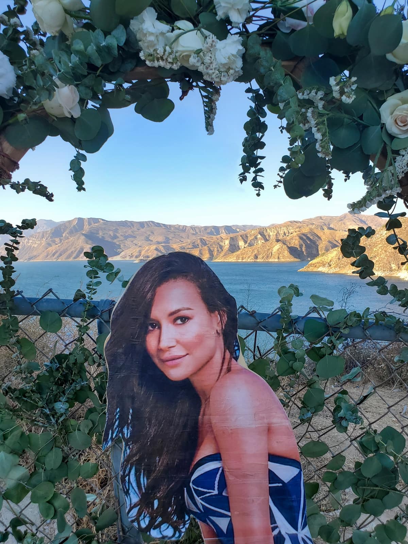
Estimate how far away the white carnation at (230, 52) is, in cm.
54.0
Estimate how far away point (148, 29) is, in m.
0.53
